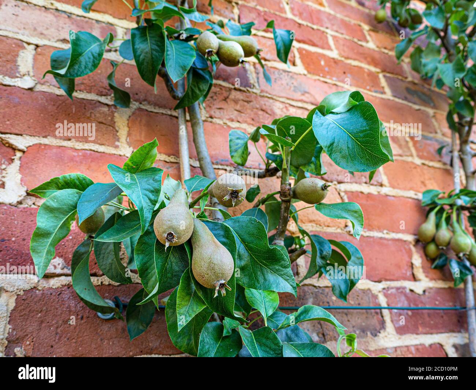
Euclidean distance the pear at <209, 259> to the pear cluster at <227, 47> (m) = 0.333
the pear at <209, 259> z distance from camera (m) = 0.459
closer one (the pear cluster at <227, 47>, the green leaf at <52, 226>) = green leaf
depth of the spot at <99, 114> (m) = 0.728
